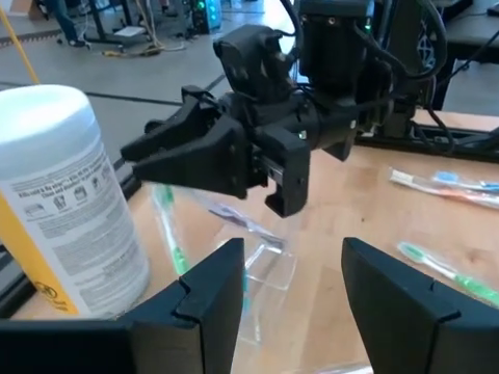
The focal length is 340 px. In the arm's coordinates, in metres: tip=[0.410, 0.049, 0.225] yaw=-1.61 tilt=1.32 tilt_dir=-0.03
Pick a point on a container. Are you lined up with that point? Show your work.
Container: at (258, 255)
Spot straight below the gripper: below the picture
Error right in the picture: about -0.021 m
Error up in the picture: about 0.211 m
Picture right, in the arm's axes = (cos(yaw), sin(yaw)) = (cos(-1.61), sin(-1.61)) = (-0.039, -0.999)
Picture up, in the arm's axes = (-sin(yaw), cos(yaw)) = (0.999, -0.039)
Move = error right * picture right + error up * picture up = -0.021 * (-0.039, -0.999) + 0.211 * (0.999, -0.039) = (0.212, 0.013) m
New position = tip + move = (0.410, 0.049) + (0.212, 0.013) = (0.622, 0.062) m
Distance to move = sqrt(0.212^2 + 0.013^2) = 0.212 m
Lined up (within 0.02 m)? 0.212 >= 0.02, so no
